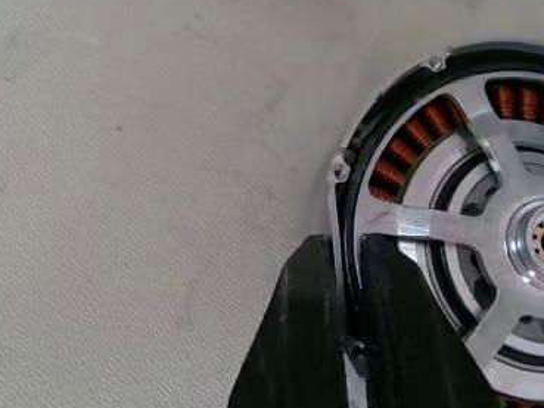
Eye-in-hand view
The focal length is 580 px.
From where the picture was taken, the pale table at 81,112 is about 5.5 inches away.
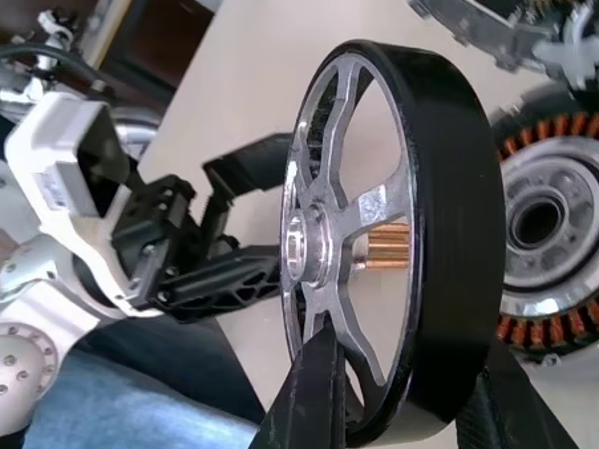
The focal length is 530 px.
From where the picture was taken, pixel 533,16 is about 5.6 inches away.
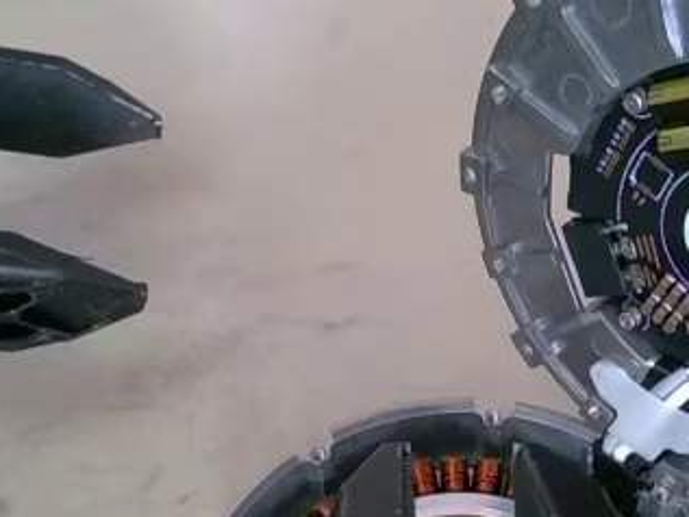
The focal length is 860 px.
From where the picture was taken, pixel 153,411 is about 8.3 inches away.
